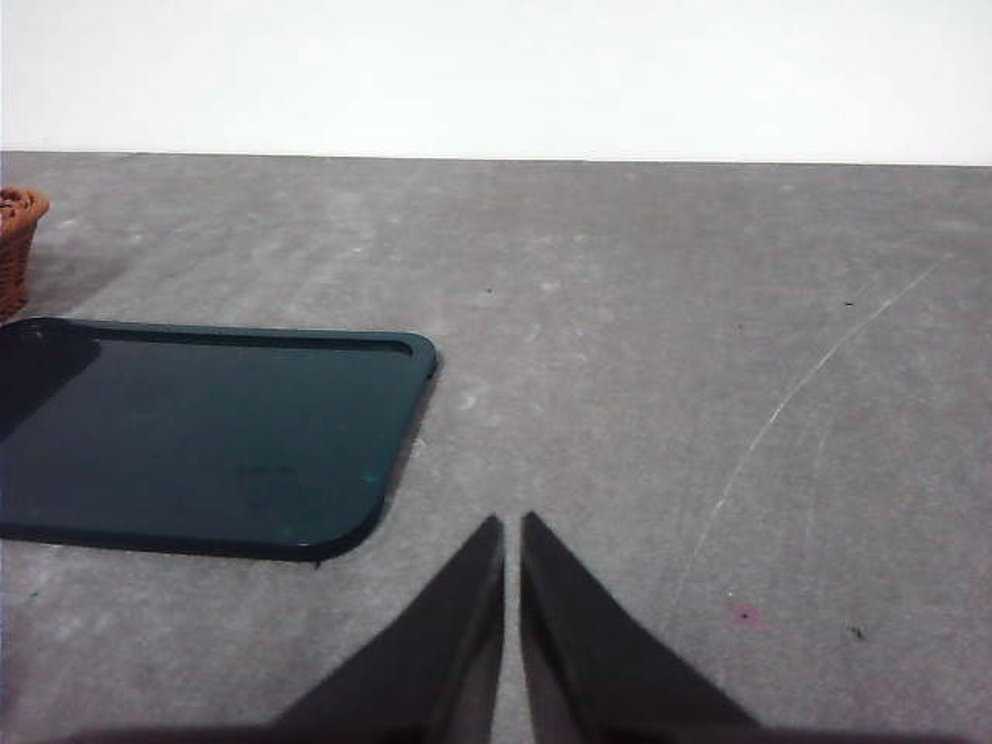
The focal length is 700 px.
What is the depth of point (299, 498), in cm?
29.5
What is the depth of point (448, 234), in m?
0.543
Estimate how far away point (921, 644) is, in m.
0.234
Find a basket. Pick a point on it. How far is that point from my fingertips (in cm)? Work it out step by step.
Where the fingertips would meet: pixel (513, 537), depth: about 12.3 cm
Basket: pixel (17, 239), depth: about 42.7 cm
Ahead = object depth - fingertip depth = 42.7 - 12.3 = 30.4 cm
Right of the fingertips: about -30.0 cm
Down from the fingertips: about -10.9 cm
Total distance = sqrt(ahead^2 + right^2 + down^2) = sqrt(30.4^2 + (-30.0)^2 + (-10.9)^2) = 44.1 cm
